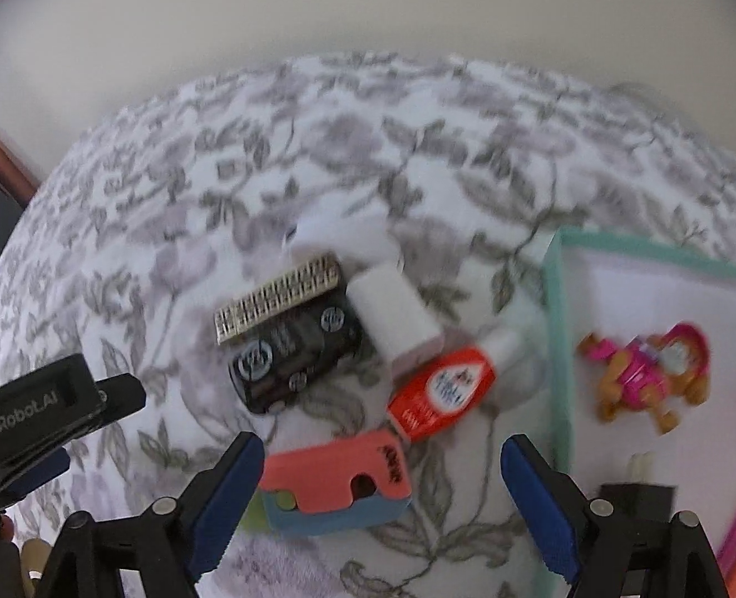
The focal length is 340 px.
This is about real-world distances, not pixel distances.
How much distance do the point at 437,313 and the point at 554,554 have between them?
0.137 m

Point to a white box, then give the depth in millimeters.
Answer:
(395, 311), 143 millimeters

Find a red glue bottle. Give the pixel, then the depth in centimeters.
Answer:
[443, 389], 14.6 centimeters

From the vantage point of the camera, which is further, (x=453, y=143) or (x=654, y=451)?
(x=453, y=143)

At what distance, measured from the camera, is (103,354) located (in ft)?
0.689

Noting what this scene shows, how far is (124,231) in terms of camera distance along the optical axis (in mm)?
272

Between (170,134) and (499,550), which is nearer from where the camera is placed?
(499,550)

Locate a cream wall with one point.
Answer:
[373, 16]

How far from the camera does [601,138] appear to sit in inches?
9.08

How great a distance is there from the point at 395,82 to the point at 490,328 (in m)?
0.268

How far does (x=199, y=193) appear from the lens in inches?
10.48

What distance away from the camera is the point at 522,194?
0.692 ft

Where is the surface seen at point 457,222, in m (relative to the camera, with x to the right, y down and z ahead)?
(0.055, -0.049, 0.207)

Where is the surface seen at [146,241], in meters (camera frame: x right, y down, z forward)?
(-0.193, -0.056, 0.251)

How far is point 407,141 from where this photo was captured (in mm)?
248

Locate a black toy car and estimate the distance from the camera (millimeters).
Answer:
(295,356), 157 millimeters

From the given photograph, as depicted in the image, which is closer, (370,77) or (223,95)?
(370,77)

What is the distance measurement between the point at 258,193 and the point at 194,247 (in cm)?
6.3

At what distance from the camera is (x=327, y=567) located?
131mm

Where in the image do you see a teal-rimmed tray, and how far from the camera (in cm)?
[554, 339], 15.8 cm

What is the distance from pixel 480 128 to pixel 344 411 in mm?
238

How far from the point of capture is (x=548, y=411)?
0.490ft

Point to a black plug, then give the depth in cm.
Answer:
(635, 500), 8.9 cm
